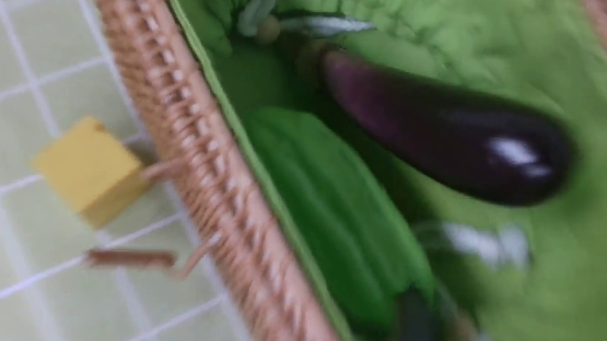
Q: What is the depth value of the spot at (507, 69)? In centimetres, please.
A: 29.2 centimetres.
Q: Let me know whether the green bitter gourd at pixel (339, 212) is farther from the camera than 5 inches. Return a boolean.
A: True
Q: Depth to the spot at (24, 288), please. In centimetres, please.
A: 32.4 centimetres.
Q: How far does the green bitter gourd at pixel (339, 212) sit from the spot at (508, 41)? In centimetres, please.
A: 10.6 centimetres.
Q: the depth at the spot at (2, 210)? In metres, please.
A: 0.334 metres.
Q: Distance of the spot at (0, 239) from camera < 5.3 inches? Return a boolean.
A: False
